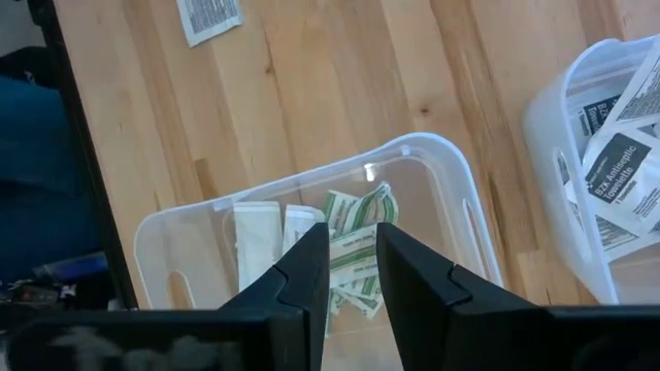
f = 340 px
The tub at 186,232 is it farther from camera than point 46,254? (yes/no)
=> no
For this image, determine the depth of point 571,224.
=> roughly 17.7 cm
Camera-wise, point 434,18 or point 203,299, which is closer?
=> point 434,18
Guess how far point 235,139 is from the lens.
=> roughly 26.7 cm
Is distance camera to point 283,191 smaller than 10 cm? (yes/no)
=> no
I want to know how far point 134,69 is from the camera.
=> roughly 28.4 cm
